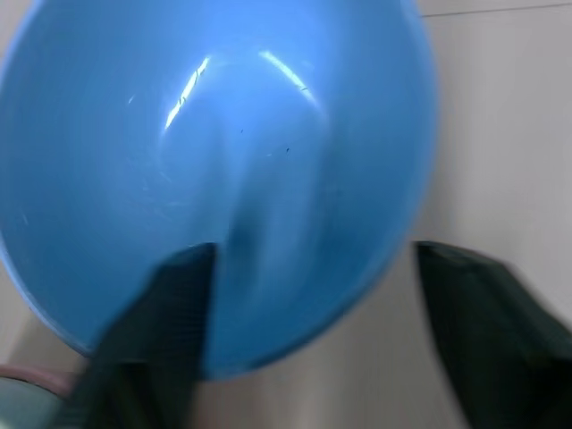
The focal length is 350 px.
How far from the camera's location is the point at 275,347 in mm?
85

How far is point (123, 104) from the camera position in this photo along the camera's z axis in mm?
140

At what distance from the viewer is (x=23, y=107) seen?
4.56 inches

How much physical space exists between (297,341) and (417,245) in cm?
3.9

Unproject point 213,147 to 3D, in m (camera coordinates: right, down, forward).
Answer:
(-0.028, -0.028, 0.144)

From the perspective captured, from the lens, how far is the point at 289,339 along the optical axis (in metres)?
0.084

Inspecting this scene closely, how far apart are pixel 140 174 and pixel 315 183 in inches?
2.79

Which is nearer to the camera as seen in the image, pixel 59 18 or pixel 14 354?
pixel 59 18

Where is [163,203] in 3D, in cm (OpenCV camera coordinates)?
(-4.7, -0.4, 14.1)

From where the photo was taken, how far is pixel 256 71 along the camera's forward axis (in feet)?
0.467

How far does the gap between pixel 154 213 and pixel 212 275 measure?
0.062m

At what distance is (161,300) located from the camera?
0.070 m

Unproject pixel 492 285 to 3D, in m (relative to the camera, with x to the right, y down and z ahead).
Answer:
(0.042, 0.014, 0.069)

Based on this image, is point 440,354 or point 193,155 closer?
point 440,354

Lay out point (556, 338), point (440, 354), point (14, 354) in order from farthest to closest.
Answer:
1. point (14, 354)
2. point (440, 354)
3. point (556, 338)

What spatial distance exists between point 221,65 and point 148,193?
0.061m

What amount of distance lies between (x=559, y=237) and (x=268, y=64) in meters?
0.124

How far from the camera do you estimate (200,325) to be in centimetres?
8.2

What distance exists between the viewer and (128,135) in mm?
141

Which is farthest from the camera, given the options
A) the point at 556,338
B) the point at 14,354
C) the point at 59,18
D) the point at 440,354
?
the point at 14,354

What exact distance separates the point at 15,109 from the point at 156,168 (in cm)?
5.0

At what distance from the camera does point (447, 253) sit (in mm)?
83
